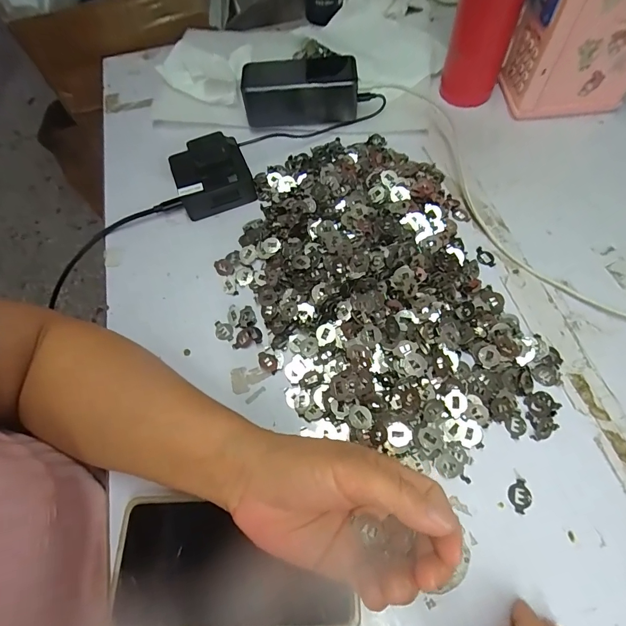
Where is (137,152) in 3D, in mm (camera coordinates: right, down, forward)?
(-260, -237, 561)

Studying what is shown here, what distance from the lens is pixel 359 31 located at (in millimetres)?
543

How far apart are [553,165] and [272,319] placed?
0.36 m

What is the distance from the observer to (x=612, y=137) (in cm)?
43.6

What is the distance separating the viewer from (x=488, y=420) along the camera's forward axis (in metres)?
0.30

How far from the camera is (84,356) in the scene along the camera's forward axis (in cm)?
27.9

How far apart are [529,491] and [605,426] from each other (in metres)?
0.08

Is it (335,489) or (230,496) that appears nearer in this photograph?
(335,489)

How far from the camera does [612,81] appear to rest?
0.42 m

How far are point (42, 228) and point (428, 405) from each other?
1.69m

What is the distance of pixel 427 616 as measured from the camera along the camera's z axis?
9.88 inches

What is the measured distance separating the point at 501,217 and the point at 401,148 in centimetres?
14.2

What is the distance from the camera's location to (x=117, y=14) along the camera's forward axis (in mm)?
545

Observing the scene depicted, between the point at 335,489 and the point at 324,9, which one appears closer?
the point at 335,489

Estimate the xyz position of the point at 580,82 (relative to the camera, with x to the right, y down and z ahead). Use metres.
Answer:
(0.297, -0.256, 0.422)

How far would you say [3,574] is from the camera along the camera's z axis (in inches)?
7.20

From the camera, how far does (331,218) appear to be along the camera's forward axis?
370 millimetres

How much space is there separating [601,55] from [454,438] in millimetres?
428

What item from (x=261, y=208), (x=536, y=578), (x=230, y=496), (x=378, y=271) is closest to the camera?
(x=230, y=496)

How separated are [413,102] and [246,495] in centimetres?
46.9

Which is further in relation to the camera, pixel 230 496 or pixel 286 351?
pixel 286 351

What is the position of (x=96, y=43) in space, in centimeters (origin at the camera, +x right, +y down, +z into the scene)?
(-32.5, -40.4, 56.8)

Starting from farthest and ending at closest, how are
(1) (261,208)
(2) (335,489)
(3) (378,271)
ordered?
(1) (261,208), (3) (378,271), (2) (335,489)
